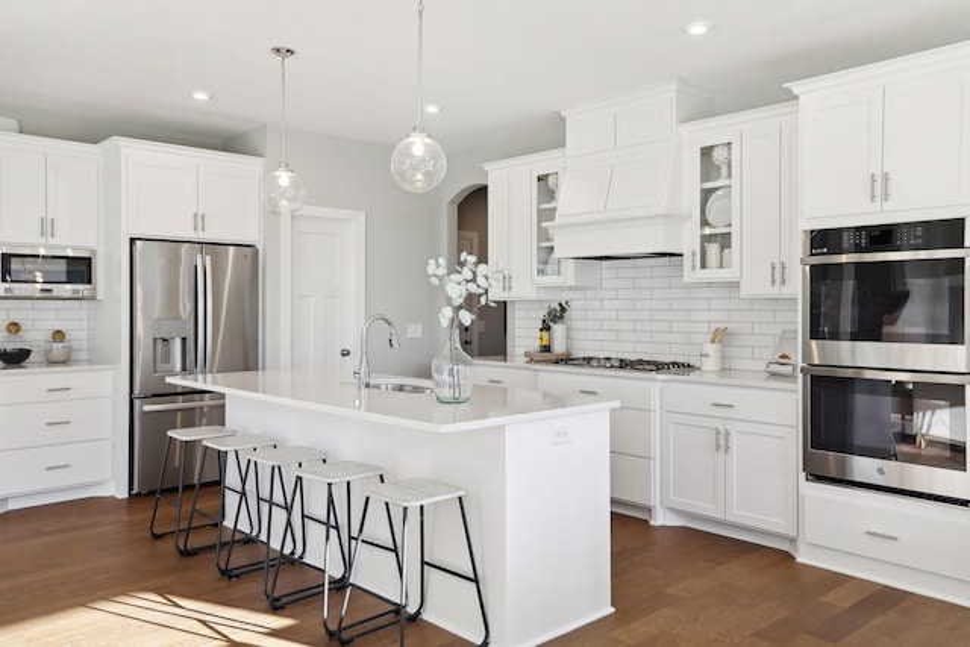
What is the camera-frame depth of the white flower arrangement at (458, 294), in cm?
313.3
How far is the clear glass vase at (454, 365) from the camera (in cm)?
319.7
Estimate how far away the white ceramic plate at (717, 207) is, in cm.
478.1
